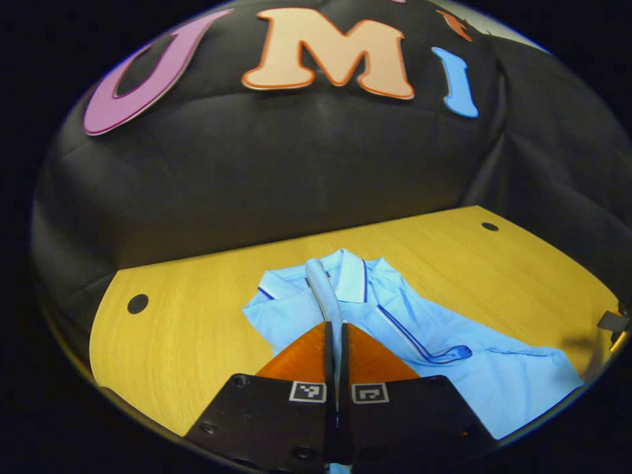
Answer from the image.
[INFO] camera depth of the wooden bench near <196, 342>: 206 millimeters.
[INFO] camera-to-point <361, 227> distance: 465 millimeters.
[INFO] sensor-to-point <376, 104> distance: 304 millimeters.
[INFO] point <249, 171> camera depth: 327 millimeters.
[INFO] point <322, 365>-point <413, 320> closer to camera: Point <322, 365>.
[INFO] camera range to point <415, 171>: 414 millimeters.
